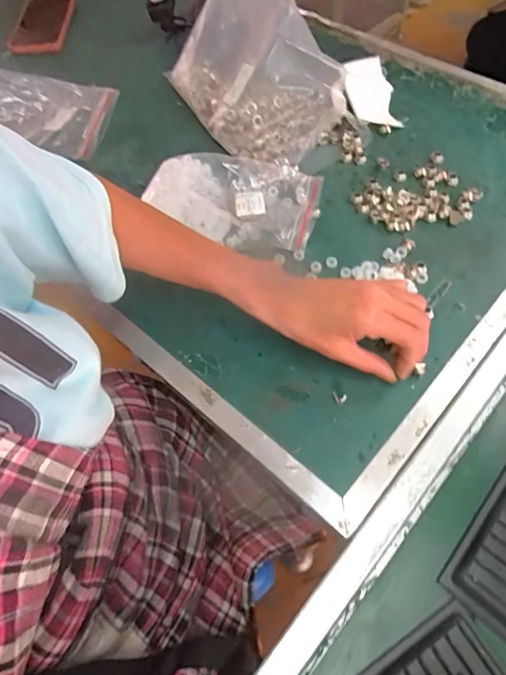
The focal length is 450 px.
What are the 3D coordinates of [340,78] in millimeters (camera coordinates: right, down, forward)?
(105, -309, 531)

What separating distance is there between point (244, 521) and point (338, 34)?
2.407 ft

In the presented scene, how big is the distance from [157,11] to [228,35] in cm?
19.6

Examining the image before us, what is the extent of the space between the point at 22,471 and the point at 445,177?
0.508 metres

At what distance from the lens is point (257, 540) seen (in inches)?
21.62

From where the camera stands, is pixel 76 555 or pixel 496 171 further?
pixel 496 171

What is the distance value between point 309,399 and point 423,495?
11.7 centimetres

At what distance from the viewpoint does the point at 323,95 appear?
1.753 feet

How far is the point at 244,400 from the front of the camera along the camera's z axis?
0.381 metres

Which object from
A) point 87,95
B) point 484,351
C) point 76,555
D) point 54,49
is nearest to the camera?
point 76,555

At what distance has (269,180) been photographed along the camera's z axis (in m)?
0.503

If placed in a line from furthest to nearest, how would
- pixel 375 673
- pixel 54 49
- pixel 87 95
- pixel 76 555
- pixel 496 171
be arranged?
1. pixel 54 49
2. pixel 87 95
3. pixel 496 171
4. pixel 76 555
5. pixel 375 673

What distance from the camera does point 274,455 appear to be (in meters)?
0.356

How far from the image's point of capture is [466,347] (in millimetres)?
396

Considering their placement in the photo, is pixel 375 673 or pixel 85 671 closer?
pixel 375 673

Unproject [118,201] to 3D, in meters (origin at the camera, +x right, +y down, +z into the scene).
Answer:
(-0.113, -0.116, 0.387)

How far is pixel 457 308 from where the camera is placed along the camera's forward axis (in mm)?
420

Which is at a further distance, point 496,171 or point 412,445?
point 496,171

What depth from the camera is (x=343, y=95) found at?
20.81 inches

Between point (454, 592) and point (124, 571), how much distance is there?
0.248 meters

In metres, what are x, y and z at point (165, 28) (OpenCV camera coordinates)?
(-0.134, -0.476, 0.699)

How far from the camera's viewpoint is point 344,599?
1.012 feet

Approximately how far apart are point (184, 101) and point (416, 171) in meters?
0.325
